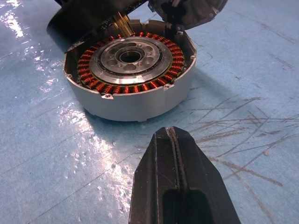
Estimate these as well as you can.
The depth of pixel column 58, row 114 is 14.1 cm.
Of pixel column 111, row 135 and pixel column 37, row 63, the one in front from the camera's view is pixel column 111, row 135.
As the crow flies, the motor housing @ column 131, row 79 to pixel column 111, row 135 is 4.0 cm.
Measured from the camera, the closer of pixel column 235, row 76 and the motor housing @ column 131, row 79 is the motor housing @ column 131, row 79.
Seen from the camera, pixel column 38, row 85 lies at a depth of 16.1 cm.
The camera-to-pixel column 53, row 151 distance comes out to 12.1 cm.
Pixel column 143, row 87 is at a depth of 12.0 cm.
